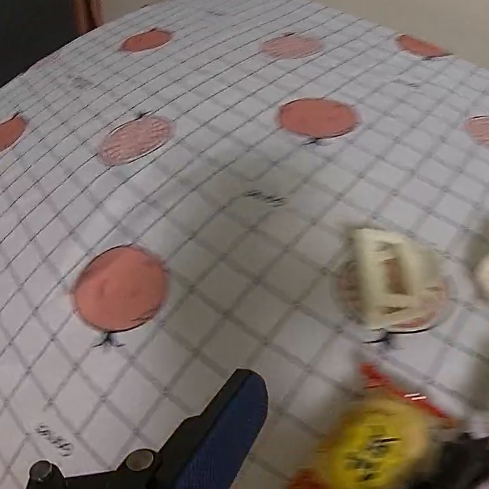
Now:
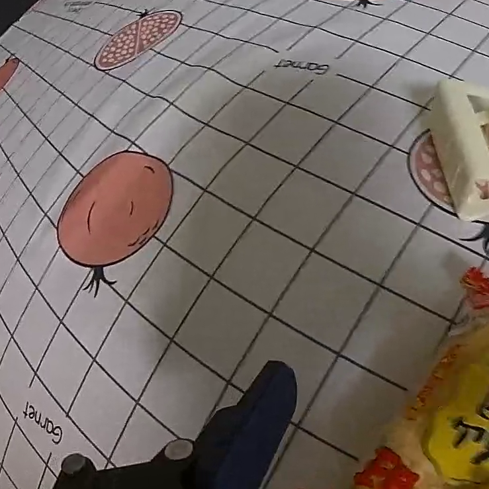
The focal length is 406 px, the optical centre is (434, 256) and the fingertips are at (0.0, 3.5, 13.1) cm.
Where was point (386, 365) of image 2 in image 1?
[310, 419]
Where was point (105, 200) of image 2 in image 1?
[113, 281]
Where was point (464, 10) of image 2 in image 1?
[392, 154]
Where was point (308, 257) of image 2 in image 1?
[261, 346]
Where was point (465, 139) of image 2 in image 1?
[369, 277]
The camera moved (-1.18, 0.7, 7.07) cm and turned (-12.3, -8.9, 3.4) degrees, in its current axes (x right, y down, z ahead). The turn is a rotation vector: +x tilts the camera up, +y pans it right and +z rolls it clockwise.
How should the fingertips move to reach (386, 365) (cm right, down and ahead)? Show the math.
In image 1: (310, 419)
Lens distortion: too large to triangulate
Depth by eye ≈ 12.4 cm
Right of the camera ≈ -1.5 cm
Down from the camera ≈ 3.5 cm
Offset = (right, down, depth) - fingertips = (-1.5, 3.5, 12.4) - (0.0, 3.5, 13.1) = (-1.5, 0.0, -0.7) cm
Would the fingertips close on that exact spot? yes
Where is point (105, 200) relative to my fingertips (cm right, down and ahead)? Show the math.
In image 1: (113, 281)
Lens distortion: noticeable, but triangulation still works here
Without the rotation = (113, 281) rotated by (12.3, 8.9, -3.4) degrees = (203, 211)
Disparity in x = 203 - 105 = 98 px
Pixels from centre = 203 - 434 = -231 px
Depth = (focal length * move right - pixels from centre * move ahead) / disparity = (406 * (-1.18) - (-231) * 7.07) / 98 = (-479.08 - (-1633.17)) / 98 = 1154.09 / 98 = 11.8 cm
Right of the camera ≈ -12.8 cm
Down from the camera ≈ -2.2 cm
Offset = (right, down, depth) - fingertips = (-12.8, -2.2, 11.8) - (0.0, 3.5, 13.1) = (-12.8, -5.7, -1.3) cm
Would the fingertips close on that exact spot? no
